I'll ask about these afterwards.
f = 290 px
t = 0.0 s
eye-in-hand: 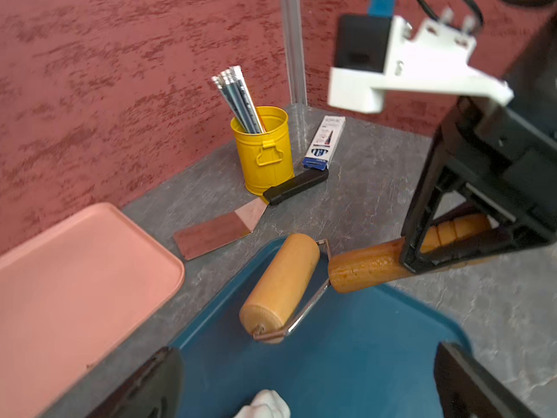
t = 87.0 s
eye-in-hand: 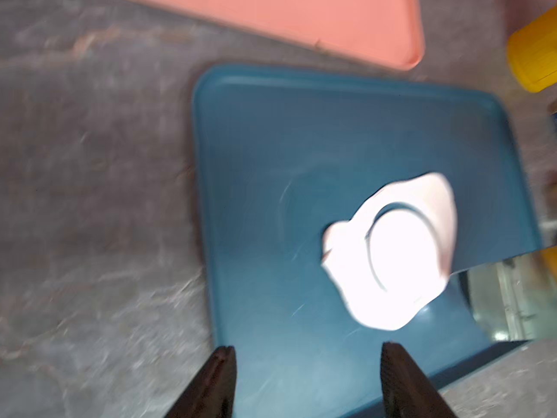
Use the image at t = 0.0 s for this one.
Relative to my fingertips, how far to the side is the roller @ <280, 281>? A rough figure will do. Left by 23 millimeters
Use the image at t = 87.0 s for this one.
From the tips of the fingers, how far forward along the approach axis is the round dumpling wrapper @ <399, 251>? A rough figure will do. 148 millimeters
